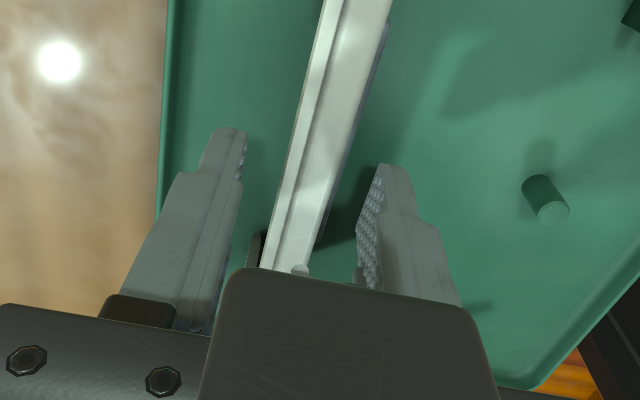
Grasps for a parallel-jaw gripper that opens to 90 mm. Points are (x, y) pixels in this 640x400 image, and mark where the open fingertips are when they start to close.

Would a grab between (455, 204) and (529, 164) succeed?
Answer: No

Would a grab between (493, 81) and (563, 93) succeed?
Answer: No

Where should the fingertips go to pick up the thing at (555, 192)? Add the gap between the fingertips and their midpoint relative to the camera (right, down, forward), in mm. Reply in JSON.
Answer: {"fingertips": [[503, 210], [579, 171]], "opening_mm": 36, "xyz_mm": [101, -4, 216]}

